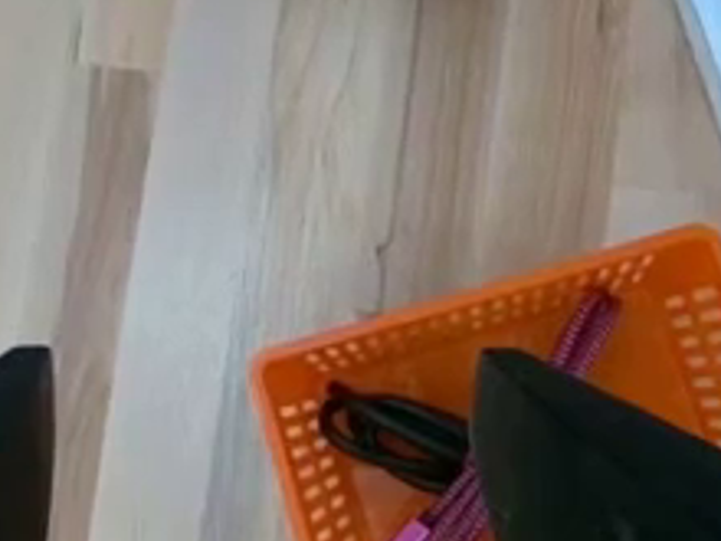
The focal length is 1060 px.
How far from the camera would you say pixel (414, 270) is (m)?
0.412 meters.
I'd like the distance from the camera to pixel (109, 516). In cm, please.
41.1 centimeters.
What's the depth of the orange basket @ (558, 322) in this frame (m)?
0.397 meters.
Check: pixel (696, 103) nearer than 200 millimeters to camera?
No.
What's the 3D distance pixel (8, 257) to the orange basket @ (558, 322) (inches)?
8.5 inches.
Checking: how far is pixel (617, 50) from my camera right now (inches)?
16.3 inches.
